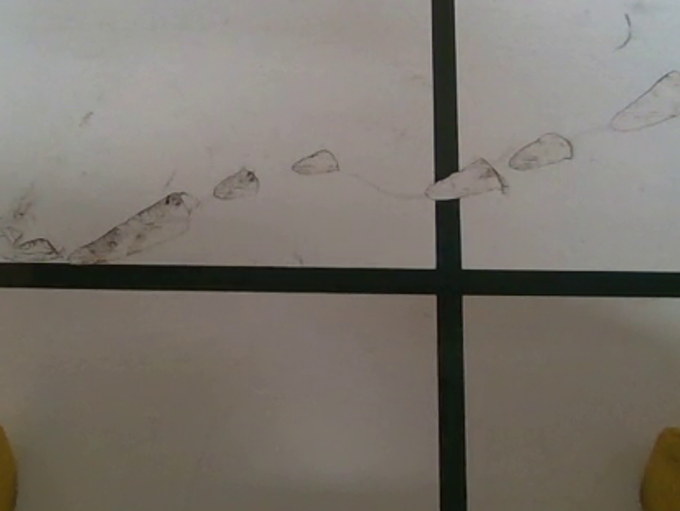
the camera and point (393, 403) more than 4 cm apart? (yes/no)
Yes.
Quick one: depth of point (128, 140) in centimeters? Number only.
10.3
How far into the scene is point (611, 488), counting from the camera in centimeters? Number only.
9.7
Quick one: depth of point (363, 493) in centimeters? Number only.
9.6
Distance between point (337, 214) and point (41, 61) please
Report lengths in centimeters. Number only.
5.6
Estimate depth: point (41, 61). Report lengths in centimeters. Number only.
10.5
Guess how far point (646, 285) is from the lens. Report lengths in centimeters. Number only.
10.1
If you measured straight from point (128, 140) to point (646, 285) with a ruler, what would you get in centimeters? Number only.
8.4
